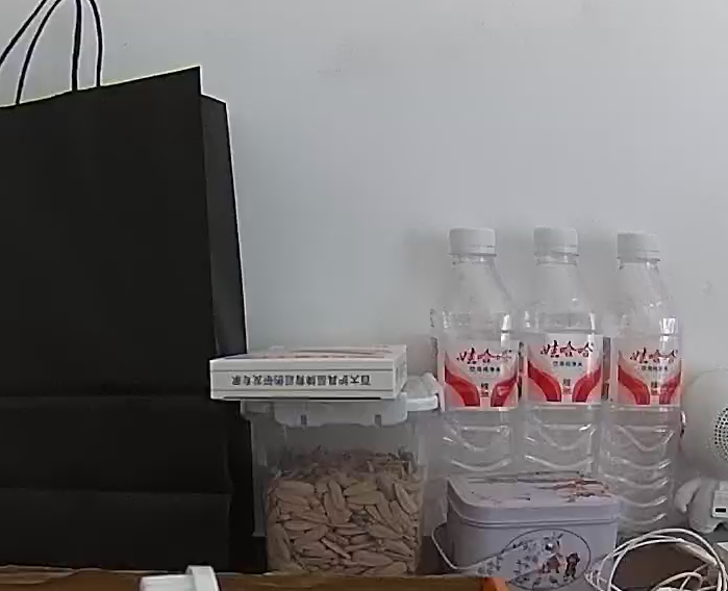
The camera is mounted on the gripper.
Query: Based on this photo, what's the distance between the point at (405, 268) and the point at (90, 362)? In millimetres, please.
Result: 236 millimeters.
Query: What is the distance between the point at (53, 253) and the point at (45, 524), measured point to point? In millimetres, please.
Result: 178 millimeters.
Query: What's the length of the vector from the point at (48, 43) to the point at (698, 478)? In millimetres, please.
Result: 593 millimeters.
Query: Estimate the depth separation of the point at (48, 43) relative to the point at (82, 325). In millimetres, please.
Result: 100 millimeters.
Query: what depth is the point at (90, 362) at
In millimetres, please.
Result: 457 millimeters.
Query: camera to the point at (45, 524) distance pls
In millimetres, please.
Result: 457 millimeters.
Query: What's the camera's distance to the point at (405, 268)? In millimetres, please.
Result: 570 millimeters.
